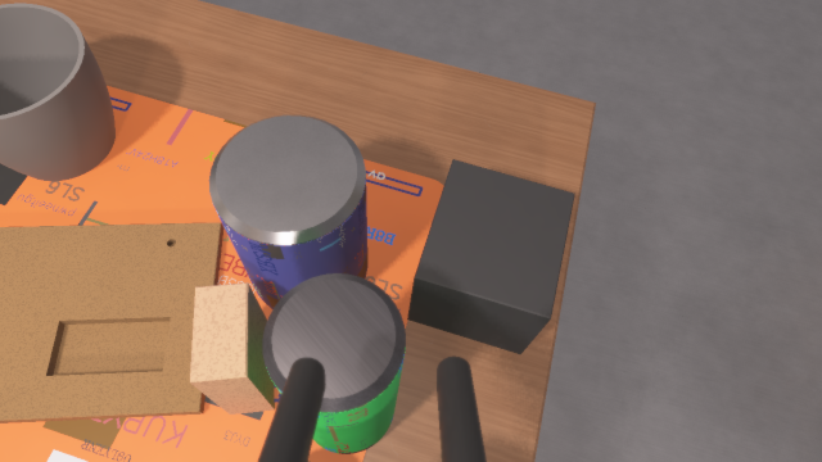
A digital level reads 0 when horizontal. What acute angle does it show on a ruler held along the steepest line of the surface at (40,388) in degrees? roughly 0°
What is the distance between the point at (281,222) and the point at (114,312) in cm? roughly 15.1 centimeters
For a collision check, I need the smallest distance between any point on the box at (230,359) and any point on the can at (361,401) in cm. roughly 1.5 centimeters
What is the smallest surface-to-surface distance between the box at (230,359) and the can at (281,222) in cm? roughly 1.1 centimeters
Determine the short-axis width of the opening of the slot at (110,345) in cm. roughly 3.2 centimeters
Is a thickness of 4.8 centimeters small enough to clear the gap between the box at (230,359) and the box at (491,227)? yep
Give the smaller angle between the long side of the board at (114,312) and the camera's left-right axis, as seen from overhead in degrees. roughly 3°
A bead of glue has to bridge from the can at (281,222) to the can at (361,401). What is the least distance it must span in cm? roughly 2.8 centimeters
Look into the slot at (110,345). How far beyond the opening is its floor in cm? roughly 0.7 centimeters
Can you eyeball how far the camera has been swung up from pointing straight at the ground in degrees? roughly 28°
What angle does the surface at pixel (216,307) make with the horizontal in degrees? roughly 0°
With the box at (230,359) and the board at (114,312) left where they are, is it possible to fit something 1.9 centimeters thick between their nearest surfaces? nope
